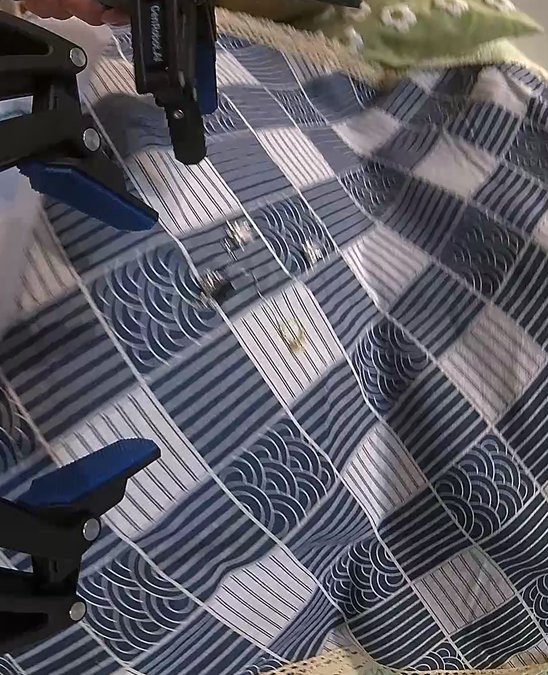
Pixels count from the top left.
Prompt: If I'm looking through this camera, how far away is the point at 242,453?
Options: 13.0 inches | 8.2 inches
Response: 8.2 inches

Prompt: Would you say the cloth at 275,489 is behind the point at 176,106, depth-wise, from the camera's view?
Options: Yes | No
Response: Yes

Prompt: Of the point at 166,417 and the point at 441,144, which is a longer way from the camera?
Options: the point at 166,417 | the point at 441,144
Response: the point at 441,144

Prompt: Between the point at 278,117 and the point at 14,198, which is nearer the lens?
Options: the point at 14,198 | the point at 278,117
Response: the point at 14,198

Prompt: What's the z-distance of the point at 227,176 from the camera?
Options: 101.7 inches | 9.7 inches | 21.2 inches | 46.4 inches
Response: 9.7 inches

